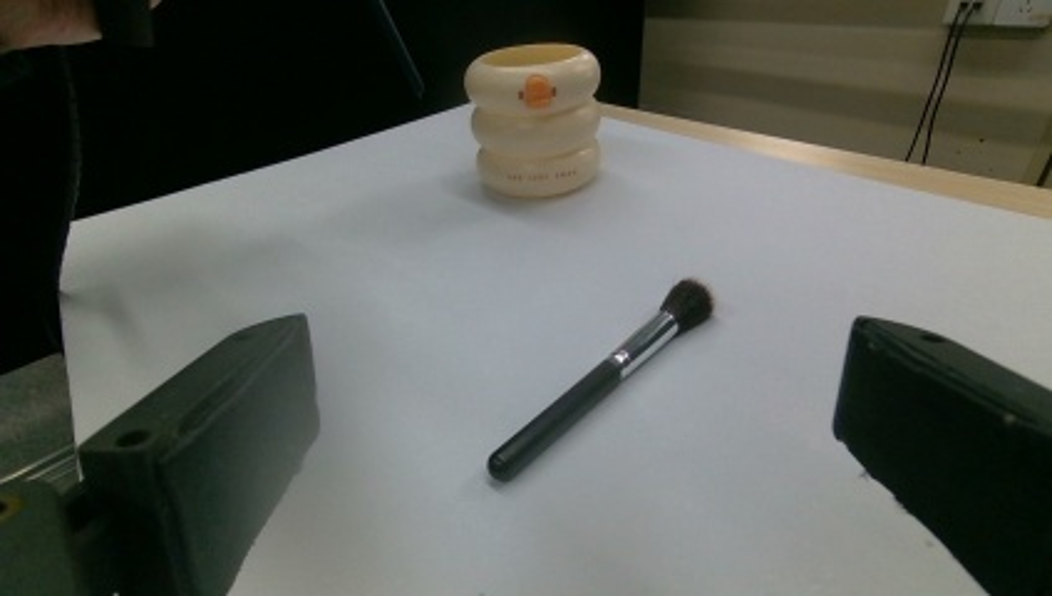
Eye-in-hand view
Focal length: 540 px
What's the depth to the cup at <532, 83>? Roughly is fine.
About 36 centimetres from the camera.

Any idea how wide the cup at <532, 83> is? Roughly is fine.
10 centimetres wide.

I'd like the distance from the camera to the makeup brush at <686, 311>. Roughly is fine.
About 27 centimetres.

